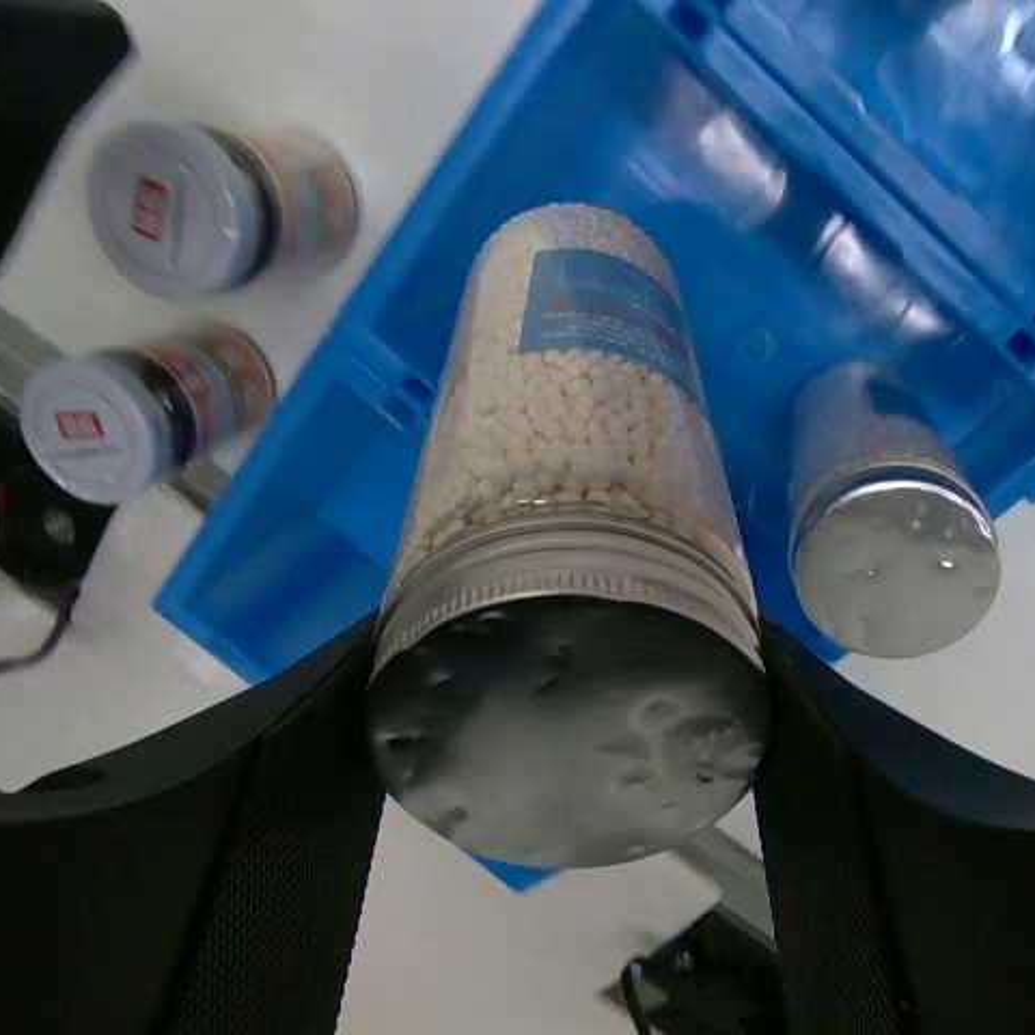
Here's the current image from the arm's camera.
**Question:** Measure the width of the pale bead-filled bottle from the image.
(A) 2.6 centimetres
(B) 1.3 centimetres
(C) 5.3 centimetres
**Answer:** C

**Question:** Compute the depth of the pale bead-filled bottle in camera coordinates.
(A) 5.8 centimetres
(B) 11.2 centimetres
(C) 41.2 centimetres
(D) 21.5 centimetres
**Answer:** B

